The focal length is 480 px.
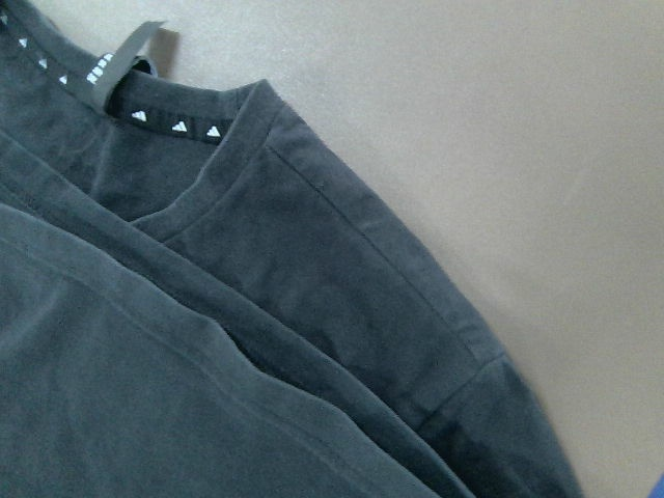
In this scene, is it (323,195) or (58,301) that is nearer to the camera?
(323,195)

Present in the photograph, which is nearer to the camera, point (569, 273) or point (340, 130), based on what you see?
point (569, 273)

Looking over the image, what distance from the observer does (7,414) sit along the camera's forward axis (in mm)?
230

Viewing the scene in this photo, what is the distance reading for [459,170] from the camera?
0.629 ft

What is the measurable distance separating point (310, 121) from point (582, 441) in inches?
6.46

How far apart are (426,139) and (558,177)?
53mm

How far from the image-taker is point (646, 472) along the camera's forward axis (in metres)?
0.164

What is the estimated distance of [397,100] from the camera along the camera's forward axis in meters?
0.202

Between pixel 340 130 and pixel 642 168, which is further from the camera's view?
pixel 340 130

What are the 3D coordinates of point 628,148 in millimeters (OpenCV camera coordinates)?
(109, -37, 177)

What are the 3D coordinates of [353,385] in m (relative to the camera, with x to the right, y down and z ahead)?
(0.008, 0.054, 0.188)

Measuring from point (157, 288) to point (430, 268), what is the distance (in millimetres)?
122

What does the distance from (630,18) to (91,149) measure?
243 mm

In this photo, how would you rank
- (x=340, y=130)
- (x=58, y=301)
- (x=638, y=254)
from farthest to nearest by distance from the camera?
(x=58, y=301)
(x=340, y=130)
(x=638, y=254)

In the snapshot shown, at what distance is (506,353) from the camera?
18.0cm

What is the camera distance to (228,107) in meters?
0.216

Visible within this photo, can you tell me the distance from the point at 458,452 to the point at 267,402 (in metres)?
0.076

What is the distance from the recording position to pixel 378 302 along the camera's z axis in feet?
0.621

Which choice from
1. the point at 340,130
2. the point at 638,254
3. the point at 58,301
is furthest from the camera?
the point at 58,301

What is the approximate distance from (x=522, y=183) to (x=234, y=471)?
162 mm

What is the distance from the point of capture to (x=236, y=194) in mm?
210

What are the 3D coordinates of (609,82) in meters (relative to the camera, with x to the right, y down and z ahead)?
(0.105, -0.063, 0.182)

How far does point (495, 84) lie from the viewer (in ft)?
0.632
